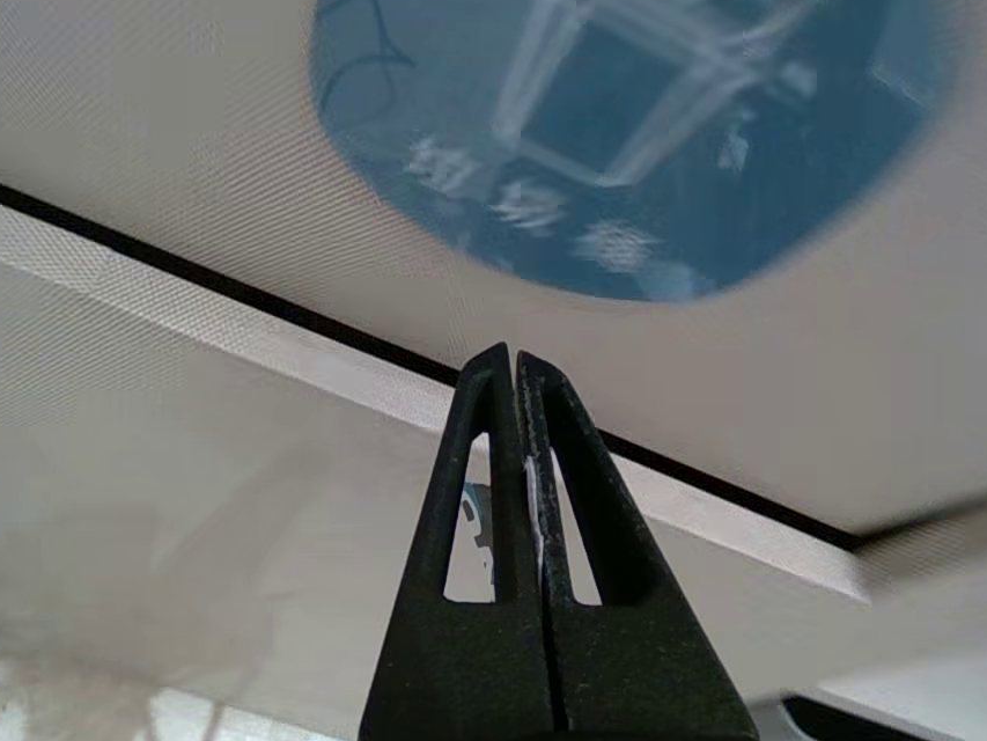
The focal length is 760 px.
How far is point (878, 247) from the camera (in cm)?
12.8
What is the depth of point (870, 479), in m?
0.192
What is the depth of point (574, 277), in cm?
14.8
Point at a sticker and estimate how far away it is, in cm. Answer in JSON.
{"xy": [632, 122], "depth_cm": 11.6}
